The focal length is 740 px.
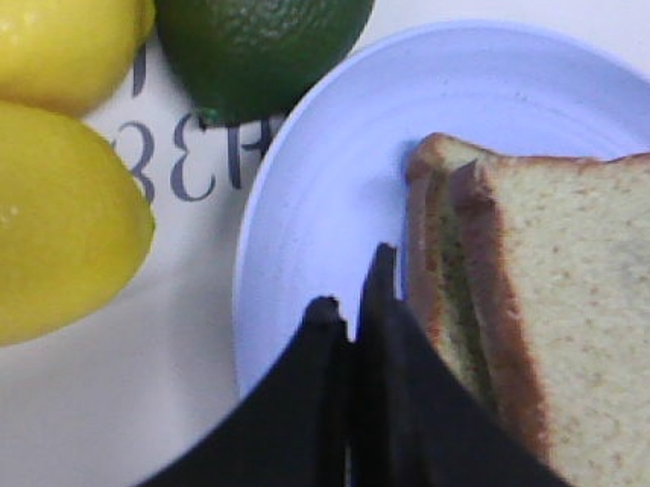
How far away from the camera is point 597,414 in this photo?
182 millimetres

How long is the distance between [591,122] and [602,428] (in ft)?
0.466

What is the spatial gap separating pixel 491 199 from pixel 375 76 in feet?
0.239

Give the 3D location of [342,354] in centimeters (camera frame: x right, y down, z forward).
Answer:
(0.3, 1.6, 11.0)

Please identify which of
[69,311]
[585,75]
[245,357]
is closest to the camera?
[69,311]

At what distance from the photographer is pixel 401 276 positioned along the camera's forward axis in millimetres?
235

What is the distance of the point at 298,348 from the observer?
10.1 centimetres

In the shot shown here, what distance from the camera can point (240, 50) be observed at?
0.669 ft

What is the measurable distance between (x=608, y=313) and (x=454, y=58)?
11.0 cm

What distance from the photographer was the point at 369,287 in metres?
0.122

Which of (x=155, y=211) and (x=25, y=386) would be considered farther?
(x=155, y=211)

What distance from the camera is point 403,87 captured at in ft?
0.836

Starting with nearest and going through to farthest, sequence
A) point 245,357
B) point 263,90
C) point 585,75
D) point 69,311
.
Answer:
point 69,311, point 245,357, point 263,90, point 585,75

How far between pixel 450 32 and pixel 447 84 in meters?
0.022

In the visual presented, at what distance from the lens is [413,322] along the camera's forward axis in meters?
0.107

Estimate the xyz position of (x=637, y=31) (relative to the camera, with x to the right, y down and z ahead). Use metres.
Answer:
(0.147, -0.100, 0.338)

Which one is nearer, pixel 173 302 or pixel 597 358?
pixel 597 358

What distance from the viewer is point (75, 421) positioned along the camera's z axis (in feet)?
0.648

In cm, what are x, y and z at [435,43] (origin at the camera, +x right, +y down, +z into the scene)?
(3.7, -6.8, 24.8)

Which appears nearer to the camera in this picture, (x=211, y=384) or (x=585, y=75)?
(x=211, y=384)

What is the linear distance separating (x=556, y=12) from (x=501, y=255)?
183 mm

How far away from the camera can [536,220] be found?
7.55 inches

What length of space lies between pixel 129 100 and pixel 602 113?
176 mm
